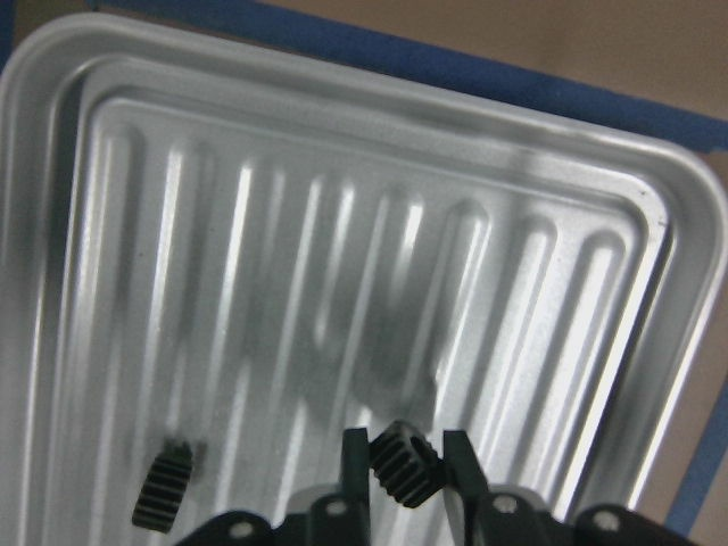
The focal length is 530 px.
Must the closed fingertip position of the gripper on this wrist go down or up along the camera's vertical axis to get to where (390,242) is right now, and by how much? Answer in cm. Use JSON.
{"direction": "up", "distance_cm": 6.7}

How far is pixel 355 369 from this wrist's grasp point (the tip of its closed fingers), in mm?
32

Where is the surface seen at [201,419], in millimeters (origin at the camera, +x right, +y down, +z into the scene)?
(-53, 47, 170)

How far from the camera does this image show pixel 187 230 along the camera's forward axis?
0.513 feet

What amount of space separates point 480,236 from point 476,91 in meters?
0.04

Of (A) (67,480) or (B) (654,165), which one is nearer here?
(B) (654,165)

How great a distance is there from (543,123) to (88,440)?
0.557 ft

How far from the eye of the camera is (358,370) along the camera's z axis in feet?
0.54

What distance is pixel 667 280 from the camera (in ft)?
0.51

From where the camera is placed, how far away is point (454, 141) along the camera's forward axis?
0.15 meters

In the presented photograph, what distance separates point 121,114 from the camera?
14.9cm

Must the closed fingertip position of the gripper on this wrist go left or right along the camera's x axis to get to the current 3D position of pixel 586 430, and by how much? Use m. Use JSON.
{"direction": "right", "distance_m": 0.058}

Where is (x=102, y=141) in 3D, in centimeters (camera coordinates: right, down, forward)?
(-7.5, -3.8, 15.1)

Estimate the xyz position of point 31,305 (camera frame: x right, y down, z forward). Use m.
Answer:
(-0.102, 0.010, 0.160)

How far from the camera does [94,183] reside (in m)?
0.15

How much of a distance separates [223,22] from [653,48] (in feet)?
0.39

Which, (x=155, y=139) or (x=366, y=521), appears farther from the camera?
(x=155, y=139)

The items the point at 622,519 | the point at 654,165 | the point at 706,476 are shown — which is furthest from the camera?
the point at 706,476

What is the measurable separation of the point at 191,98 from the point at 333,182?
46 millimetres

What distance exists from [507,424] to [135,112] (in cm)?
14.6

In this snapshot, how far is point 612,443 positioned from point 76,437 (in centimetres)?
17.3

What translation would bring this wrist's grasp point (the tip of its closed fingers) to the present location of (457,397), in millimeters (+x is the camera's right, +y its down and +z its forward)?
(17, -18, 7)

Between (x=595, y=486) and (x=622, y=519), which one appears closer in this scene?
(x=622, y=519)

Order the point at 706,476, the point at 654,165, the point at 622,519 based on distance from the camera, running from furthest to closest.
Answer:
1. the point at 706,476
2. the point at 654,165
3. the point at 622,519

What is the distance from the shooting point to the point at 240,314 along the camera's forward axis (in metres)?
0.16

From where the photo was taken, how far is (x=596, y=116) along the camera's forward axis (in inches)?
5.87

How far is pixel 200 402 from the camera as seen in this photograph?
6.64 inches
